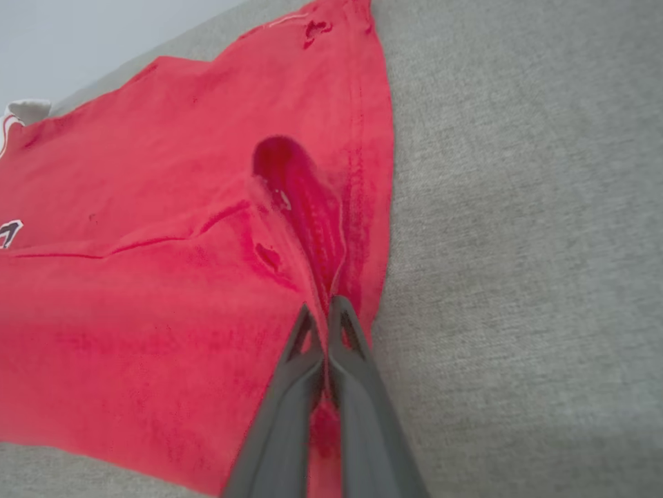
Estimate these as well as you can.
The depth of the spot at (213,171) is 168 millimetres.
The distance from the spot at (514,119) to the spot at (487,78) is 24 millimetres.
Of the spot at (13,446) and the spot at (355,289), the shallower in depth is the spot at (355,289).
